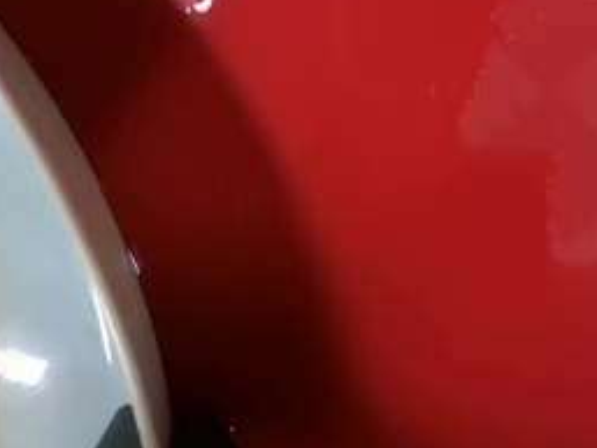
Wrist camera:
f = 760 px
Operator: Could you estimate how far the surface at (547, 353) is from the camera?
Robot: approximately 82 millimeters
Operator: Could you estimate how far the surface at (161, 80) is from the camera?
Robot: approximately 82 millimeters
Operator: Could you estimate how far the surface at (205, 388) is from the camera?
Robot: approximately 94 millimeters
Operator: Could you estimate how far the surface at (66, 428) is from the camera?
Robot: approximately 98 millimeters
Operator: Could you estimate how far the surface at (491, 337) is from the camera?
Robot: approximately 83 millimeters
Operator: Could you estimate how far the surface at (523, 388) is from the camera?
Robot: approximately 84 millimeters
